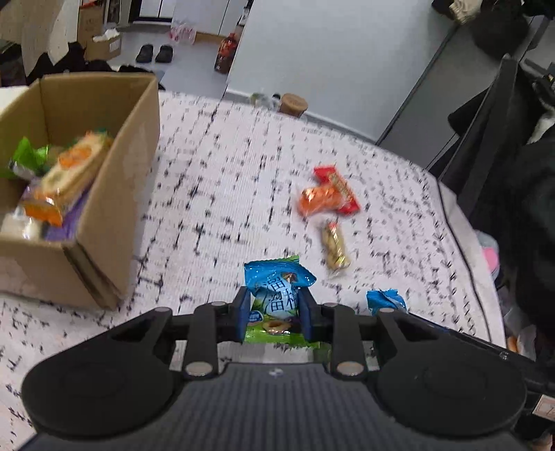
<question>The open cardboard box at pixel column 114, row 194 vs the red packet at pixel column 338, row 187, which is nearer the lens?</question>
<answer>the open cardboard box</answer>
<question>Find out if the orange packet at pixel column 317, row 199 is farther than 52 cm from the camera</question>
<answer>nope</answer>
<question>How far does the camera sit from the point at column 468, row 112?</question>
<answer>47.0 cm</answer>
